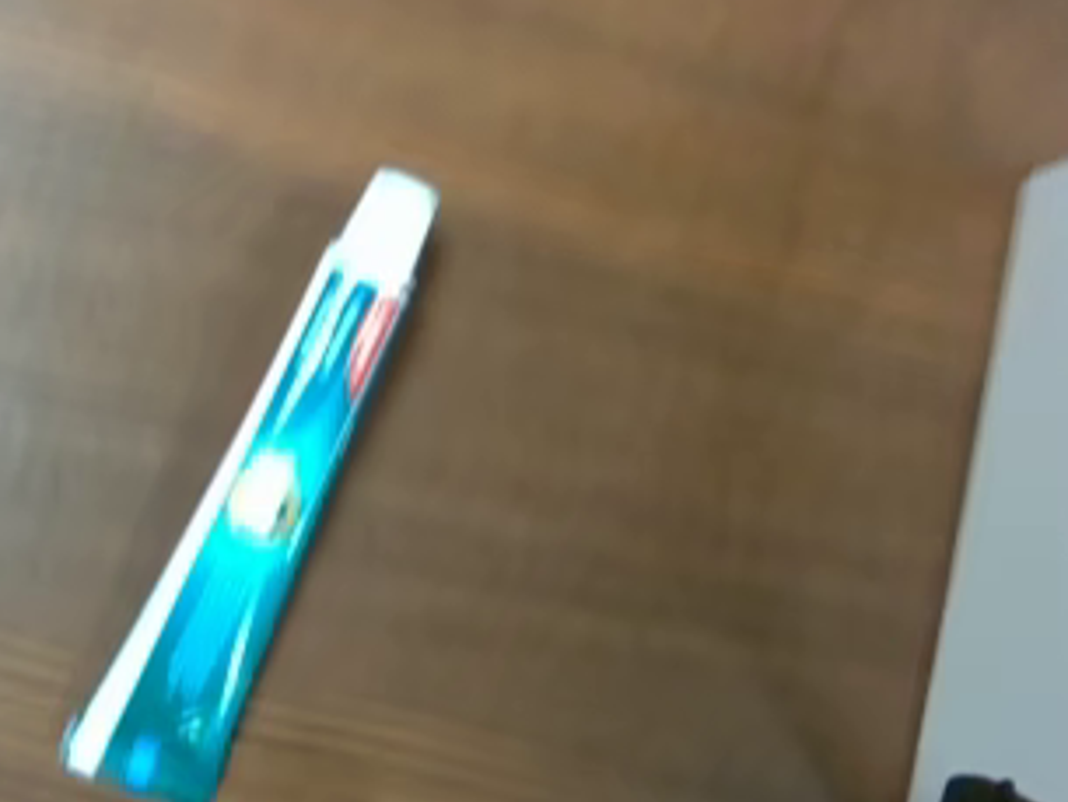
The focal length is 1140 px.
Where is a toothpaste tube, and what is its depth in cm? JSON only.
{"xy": [148, 737], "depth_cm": 24.7}
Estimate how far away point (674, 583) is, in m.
0.274
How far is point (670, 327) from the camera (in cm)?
27.8
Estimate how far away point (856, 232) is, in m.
0.287
